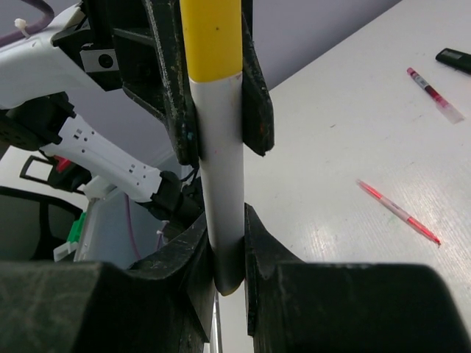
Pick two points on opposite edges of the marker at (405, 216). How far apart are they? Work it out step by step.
Actual size ≈ 14.5 cm
Opposite edges: (357, 180), (440, 243)
Apparent size = √((440 - 357)² + (243 - 180)²) = 104 px
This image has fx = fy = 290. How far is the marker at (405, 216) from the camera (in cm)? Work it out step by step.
Depth = focal length × actual size / apparent size = 290 × 14.5 / 104 = 40.4 cm
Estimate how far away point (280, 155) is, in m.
0.60
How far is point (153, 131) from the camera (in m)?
0.85
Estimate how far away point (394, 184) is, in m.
0.43
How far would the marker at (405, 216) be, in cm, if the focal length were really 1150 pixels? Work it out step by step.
Depth = focal length × actual size / apparent size = 1150 × 14.5 / 104 = 160.3 cm
